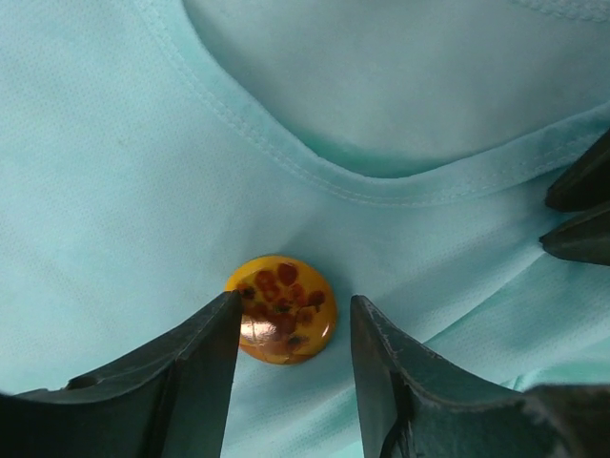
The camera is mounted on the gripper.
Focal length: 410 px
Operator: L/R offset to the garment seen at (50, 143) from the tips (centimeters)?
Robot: 8.1 centimetres left.
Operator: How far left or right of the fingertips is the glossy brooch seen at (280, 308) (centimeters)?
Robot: 0.5 centimetres left.
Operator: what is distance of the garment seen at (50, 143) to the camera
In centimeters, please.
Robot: 13.5 centimetres.
